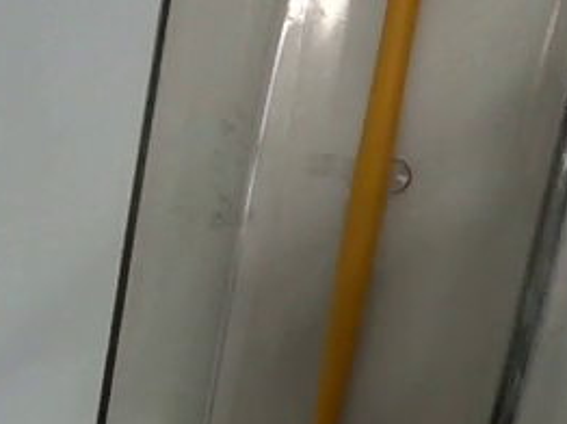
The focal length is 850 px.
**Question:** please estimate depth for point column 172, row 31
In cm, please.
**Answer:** 23.1 centimeters

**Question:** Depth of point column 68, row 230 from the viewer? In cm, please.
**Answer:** 24.1 centimeters

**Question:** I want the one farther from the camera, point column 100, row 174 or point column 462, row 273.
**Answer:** point column 100, row 174

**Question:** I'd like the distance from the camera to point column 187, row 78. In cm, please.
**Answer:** 23.0 centimeters

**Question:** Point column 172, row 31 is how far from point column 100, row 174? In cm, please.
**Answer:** 4.2 centimeters

